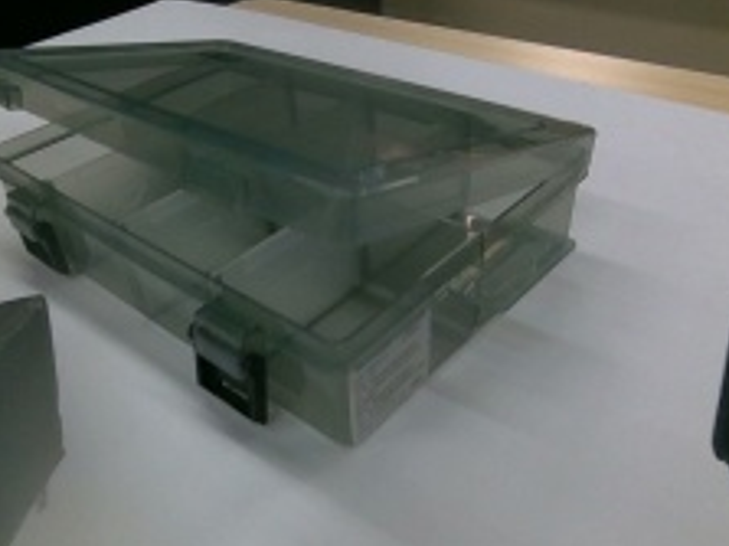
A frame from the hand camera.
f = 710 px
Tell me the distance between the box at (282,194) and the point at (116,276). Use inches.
Approx. 4 in.
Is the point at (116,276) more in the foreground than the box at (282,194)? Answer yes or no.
No.
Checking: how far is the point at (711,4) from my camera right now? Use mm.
Approx. 1342 mm.
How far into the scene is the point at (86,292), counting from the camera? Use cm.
Approx. 26 cm.
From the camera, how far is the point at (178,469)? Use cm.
Approx. 19 cm.
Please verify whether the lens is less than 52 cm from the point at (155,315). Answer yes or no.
Yes.
